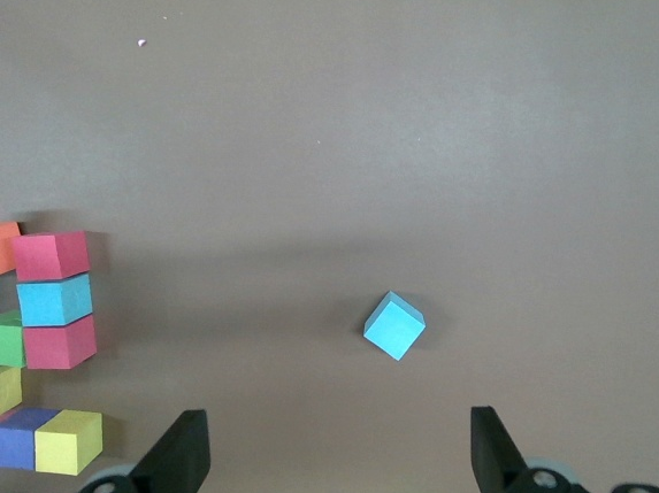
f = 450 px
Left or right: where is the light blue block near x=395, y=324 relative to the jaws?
Going by the photo, right.
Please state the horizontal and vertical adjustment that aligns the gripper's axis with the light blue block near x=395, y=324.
Move the gripper 46 millimeters to the right and 85 millimeters down.
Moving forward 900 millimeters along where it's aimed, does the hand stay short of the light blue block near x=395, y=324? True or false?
false
